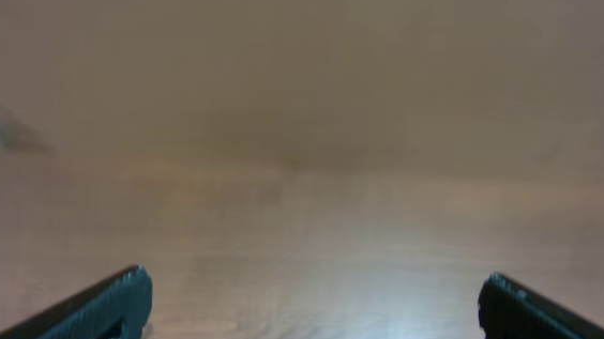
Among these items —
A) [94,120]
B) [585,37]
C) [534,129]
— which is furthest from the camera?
[94,120]

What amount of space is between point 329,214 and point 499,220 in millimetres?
241

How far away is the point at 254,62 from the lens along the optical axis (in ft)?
1.403

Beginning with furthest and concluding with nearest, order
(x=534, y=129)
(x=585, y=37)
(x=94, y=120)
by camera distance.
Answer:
(x=94, y=120) > (x=534, y=129) > (x=585, y=37)

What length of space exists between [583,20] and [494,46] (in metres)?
0.084

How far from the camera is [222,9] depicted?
0.365 metres

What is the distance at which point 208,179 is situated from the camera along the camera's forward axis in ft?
1.722

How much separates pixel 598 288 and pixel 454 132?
0.887 feet

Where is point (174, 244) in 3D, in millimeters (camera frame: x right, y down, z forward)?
(-169, 99, 470)

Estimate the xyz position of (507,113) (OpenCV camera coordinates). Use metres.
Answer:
(0.287, -0.078, 0.470)

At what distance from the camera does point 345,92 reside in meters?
0.460

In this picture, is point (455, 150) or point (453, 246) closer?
point (453, 246)

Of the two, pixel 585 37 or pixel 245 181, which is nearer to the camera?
pixel 585 37

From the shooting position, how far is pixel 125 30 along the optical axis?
0.403 m

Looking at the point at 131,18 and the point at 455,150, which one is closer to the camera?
the point at 131,18

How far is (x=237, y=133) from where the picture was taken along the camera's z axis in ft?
1.828

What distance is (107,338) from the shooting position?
3.31 inches

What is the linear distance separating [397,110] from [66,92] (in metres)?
0.470

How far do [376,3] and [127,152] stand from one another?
0.431m

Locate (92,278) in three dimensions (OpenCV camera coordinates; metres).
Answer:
(-0.262, 0.137, 0.448)

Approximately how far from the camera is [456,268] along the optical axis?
0.442m

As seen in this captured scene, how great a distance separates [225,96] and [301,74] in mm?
118

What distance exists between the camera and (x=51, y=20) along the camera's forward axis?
40.1cm
